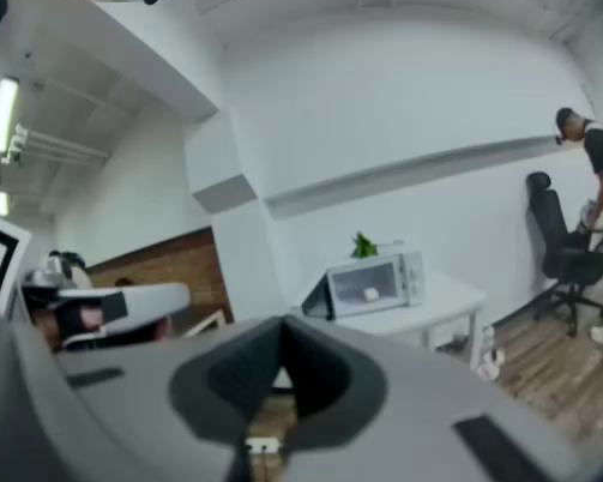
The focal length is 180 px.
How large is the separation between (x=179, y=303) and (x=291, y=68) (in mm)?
1583

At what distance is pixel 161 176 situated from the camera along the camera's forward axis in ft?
4.18

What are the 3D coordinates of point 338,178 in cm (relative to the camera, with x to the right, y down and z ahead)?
(22.9, -37.7, 104.7)

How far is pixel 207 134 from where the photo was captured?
0.94 meters

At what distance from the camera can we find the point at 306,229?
122.0 centimetres

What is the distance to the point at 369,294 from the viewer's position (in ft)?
2.65

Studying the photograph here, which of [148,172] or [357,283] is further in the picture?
[148,172]

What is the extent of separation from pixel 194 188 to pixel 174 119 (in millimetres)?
1001

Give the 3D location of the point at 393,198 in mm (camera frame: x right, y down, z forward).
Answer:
(605, -269, 1105)

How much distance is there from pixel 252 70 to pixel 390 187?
1.39m

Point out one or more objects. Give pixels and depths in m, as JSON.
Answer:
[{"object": "plant", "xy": [363, 245], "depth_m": 0.825}, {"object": "microwave", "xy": [373, 281], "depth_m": 0.847}]

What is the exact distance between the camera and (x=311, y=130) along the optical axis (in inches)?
39.98

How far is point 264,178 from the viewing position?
1082 millimetres

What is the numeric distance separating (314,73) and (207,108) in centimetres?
78.1

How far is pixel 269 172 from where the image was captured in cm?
107.4

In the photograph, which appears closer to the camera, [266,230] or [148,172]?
[266,230]

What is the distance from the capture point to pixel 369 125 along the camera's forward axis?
95.4 centimetres
